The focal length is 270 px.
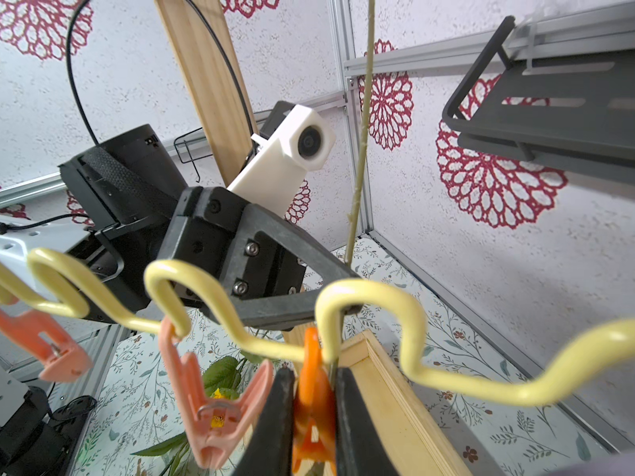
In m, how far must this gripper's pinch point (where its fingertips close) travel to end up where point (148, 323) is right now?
0.08

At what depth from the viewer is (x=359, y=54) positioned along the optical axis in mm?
603

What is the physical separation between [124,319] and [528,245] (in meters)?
0.48

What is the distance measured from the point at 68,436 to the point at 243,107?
0.63 m

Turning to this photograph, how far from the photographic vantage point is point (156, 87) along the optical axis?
0.54 m

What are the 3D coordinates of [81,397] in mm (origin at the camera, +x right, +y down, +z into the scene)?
(-478, 301, 537)

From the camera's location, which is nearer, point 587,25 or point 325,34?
point 587,25

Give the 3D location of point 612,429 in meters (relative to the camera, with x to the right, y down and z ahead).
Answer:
(0.383, 0.232, 0.355)

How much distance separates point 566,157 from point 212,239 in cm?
27.3

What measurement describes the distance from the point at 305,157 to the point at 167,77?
538 mm

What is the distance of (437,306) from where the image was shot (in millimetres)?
545

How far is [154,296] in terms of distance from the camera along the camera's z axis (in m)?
0.09

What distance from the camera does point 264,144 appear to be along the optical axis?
0.18m

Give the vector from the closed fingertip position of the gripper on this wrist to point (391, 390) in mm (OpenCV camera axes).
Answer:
(117, 173, 326)

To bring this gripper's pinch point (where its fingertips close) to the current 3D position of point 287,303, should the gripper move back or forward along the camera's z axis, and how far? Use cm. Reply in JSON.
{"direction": "forward", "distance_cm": 4.0}

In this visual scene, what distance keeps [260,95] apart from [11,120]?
475mm

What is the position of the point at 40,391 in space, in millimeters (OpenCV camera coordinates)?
(-451, 233, 431)

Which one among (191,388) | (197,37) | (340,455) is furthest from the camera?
(197,37)

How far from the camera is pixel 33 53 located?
0.46 meters

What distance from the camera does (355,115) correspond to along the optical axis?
69.0 centimetres

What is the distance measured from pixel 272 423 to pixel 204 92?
0.784 ft

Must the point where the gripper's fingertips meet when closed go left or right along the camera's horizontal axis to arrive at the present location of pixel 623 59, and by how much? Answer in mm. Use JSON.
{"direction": "right", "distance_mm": 249}

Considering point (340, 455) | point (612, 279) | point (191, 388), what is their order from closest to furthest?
point (340, 455)
point (191, 388)
point (612, 279)

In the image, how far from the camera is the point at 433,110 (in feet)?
1.53

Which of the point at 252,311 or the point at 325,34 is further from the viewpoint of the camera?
the point at 325,34

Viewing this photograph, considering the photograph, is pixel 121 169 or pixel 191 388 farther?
pixel 121 169

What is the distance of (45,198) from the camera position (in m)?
0.56
